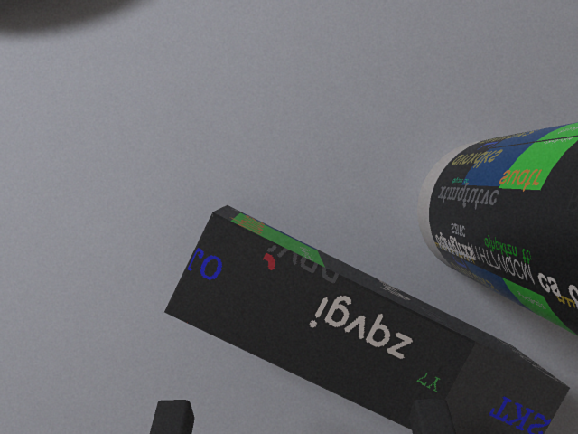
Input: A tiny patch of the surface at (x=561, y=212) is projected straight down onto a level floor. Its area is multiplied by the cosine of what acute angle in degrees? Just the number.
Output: 90
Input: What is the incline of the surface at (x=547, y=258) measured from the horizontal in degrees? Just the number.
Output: 90
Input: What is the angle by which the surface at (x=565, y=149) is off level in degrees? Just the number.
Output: 90
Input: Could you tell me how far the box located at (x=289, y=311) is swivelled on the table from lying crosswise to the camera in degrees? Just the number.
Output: 26
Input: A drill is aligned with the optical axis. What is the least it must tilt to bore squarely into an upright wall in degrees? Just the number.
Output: 85
